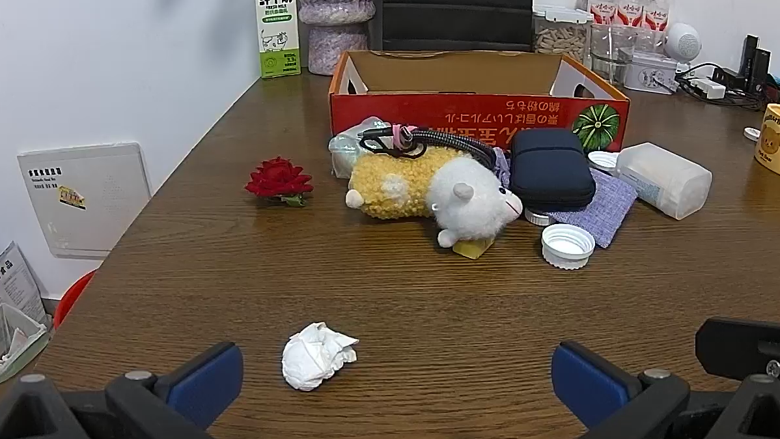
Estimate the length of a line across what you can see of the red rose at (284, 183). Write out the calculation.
Actual size ≈ 4.9 cm
Edges: (256, 170), (304, 192)
Size in the image = √((304 − 256)² + (192 − 170)²) = 53 px
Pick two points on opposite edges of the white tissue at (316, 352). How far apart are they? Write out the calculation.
Actual size ≈ 3.1 cm
Edges: (301, 331), (332, 375)
Size in the image = √((332 − 301)² + (375 − 331)²) = 54 px
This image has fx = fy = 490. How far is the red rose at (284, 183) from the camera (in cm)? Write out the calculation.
Distance = focal length × actual size ÷ size in the image = 490 × 4.9 ÷ 53 = 45.3 cm
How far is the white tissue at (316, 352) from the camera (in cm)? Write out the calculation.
Distance = focal length × actual size ÷ size in the image = 490 × 3.1 ÷ 54 = 28.1 cm
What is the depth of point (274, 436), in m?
0.236
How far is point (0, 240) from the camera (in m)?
1.195
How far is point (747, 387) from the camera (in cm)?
7.9
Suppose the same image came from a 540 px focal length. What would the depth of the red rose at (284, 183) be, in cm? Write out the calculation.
Distance = focal length × actual size ÷ size in the image = 540 × 4.9 ÷ 53 = 49.9 cm
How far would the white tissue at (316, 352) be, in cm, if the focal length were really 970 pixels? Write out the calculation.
Distance = focal length × actual size ÷ size in the image = 970 × 3.1 ÷ 54 = 55.7 cm
